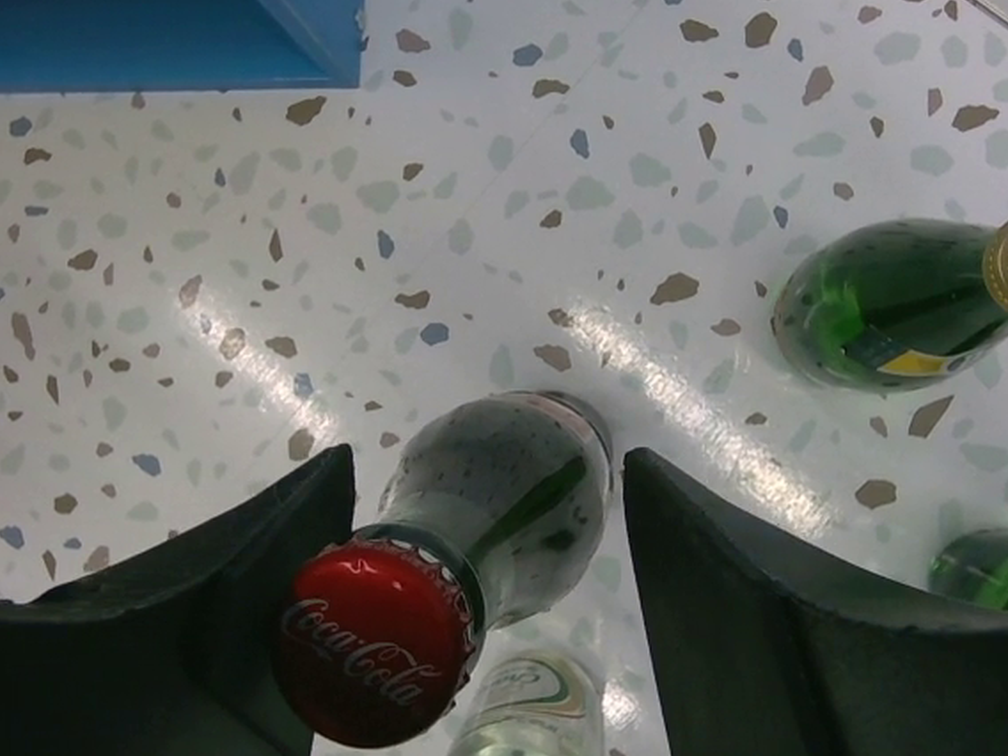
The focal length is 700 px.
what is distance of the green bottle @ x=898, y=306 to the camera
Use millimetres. about 224 mm
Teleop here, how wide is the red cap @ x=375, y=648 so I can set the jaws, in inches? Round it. about 1 in
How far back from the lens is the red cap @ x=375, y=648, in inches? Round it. about 4 in
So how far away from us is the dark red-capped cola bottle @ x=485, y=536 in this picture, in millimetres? about 122 mm
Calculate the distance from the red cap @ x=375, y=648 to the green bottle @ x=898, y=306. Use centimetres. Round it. about 21 cm
